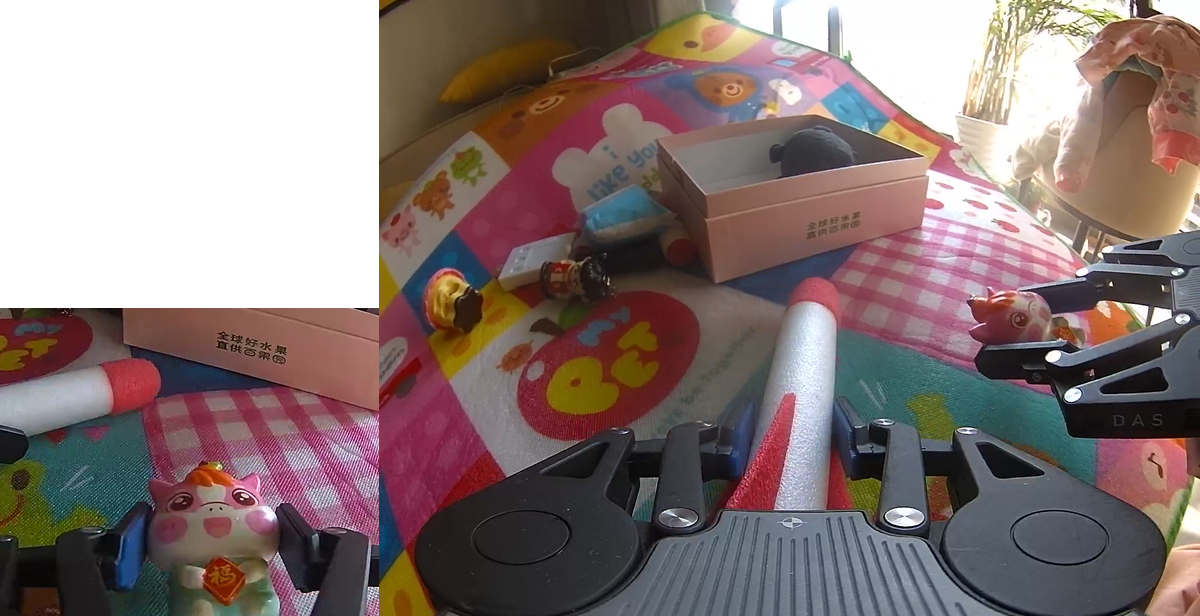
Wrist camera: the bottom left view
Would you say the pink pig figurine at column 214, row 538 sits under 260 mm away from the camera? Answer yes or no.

yes

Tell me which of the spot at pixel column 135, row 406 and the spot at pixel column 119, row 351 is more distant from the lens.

the spot at pixel column 119, row 351

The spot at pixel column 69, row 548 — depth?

88 mm

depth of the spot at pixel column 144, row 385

236 mm

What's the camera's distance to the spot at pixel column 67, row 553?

85 mm

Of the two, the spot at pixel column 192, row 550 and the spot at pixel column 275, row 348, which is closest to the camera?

the spot at pixel column 192, row 550

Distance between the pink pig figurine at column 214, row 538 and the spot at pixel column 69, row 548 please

45 mm

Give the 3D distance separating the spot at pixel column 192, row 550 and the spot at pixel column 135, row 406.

142 mm

